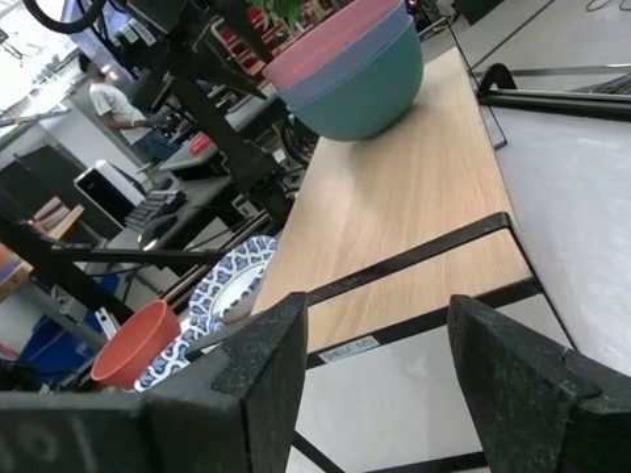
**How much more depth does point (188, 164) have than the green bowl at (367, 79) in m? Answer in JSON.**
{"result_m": 0.947}

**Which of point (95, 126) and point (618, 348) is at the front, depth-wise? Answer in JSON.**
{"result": "point (618, 348)"}

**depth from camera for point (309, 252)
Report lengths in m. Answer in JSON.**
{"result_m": 0.345}

